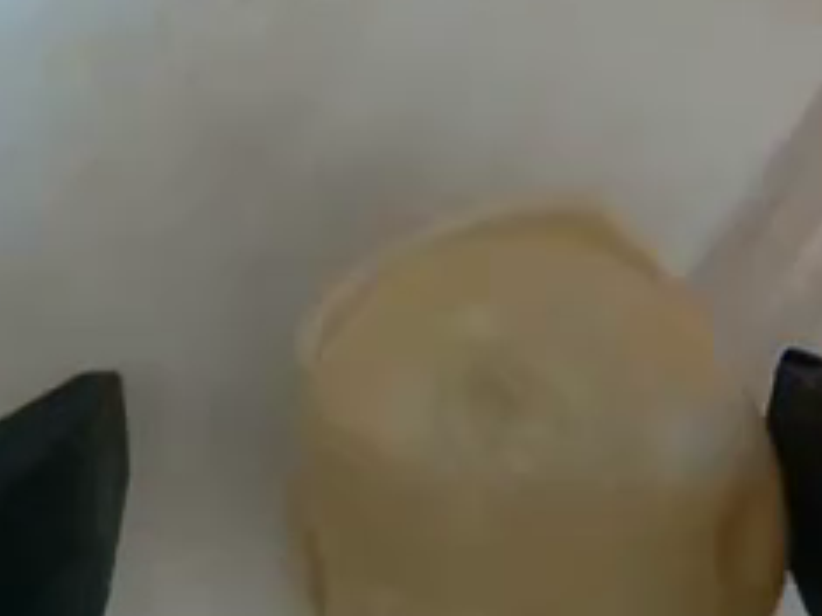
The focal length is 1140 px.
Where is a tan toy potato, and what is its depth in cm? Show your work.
Location: (536, 491)
Edges: (295, 523), (781, 523)
Size in the image = 781 - 295 = 486 px
Physical size ≈ 4.2 cm
Distance = focal length * physical size / size in the image = 1140 * 4.2 / 486 = 9.9 cm
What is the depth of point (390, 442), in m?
0.093
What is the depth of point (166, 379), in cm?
11.6
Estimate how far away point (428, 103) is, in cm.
11.8
